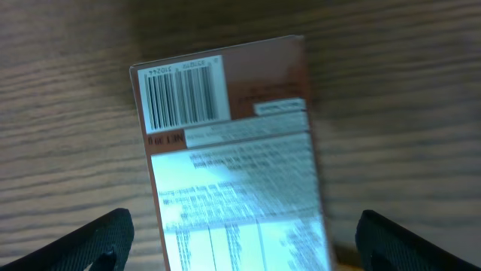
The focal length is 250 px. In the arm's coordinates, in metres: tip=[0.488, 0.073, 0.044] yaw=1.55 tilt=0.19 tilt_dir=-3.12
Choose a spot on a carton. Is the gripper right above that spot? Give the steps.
Carton: at (225, 143)
Spot straight below the gripper: (240, 210)
Offset right in the image ≈ -0.007 m
Offset up in the image ≈ 0.027 m
Image right, in the arm's axes = (cos(yaw), sin(yaw)) = (cos(1.55), sin(1.55)) = (0.021, 1.000)
Image up, in the arm's axes = (-sin(yaw), cos(yaw)) = (-1.000, 0.021)
Move = offset right * image right + offset up * image up = -0.007 * (0.021, 1.000) + 0.027 * (-1.000, 0.021) = (-0.027, -0.006) m
Target = tip + move = (0.488, 0.073) + (-0.027, -0.006) = (0.461, 0.067) m
Length of the move = sqrt((-0.027)^2 + (-0.006)^2) = 0.028 m
Lined up (within 0.02 m)? 0.028 >= 0.02, so no
